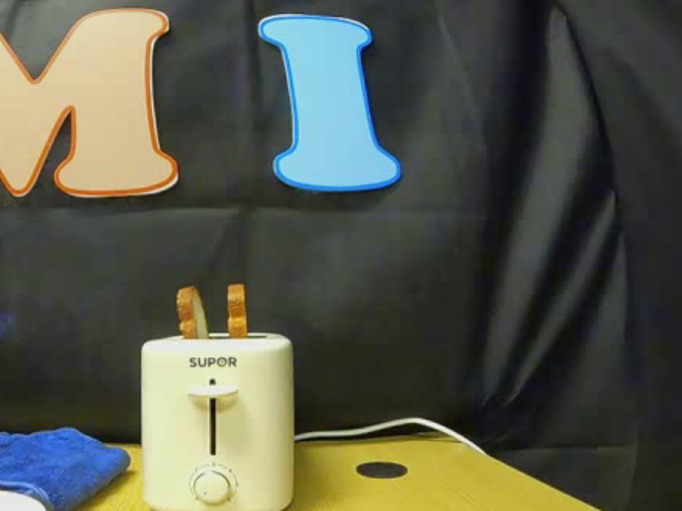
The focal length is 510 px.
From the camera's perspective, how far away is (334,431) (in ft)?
2.036

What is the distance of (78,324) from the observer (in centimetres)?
54.3

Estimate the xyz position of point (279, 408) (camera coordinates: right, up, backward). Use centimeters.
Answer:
(-4.4, -13.5, -36.8)

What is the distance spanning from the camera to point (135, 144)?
57.2 cm

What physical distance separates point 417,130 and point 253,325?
0.377 meters

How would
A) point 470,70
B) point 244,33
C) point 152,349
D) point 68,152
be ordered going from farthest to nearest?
point 470,70 → point 244,33 → point 68,152 → point 152,349

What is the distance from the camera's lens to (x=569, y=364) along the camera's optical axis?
66.6cm

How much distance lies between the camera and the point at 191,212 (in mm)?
589

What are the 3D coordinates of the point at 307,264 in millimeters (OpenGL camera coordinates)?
(-42, -12, -620)

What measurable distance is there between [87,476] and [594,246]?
72.8 centimetres

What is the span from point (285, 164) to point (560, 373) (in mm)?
510

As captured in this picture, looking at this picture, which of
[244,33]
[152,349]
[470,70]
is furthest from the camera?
[470,70]

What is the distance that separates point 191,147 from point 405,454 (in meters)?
0.512

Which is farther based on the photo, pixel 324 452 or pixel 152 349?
pixel 324 452

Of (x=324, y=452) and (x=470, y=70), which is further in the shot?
(x=470, y=70)

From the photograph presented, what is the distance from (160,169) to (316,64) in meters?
0.281

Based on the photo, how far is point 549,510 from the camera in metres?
0.368

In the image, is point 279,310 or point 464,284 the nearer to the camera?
point 279,310

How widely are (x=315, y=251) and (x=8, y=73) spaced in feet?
1.632

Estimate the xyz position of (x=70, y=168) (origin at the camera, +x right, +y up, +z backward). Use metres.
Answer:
(-0.327, 0.136, -0.541)

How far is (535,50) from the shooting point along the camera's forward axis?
72.7 cm

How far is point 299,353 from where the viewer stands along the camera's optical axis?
610 millimetres

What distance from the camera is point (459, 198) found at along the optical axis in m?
0.666
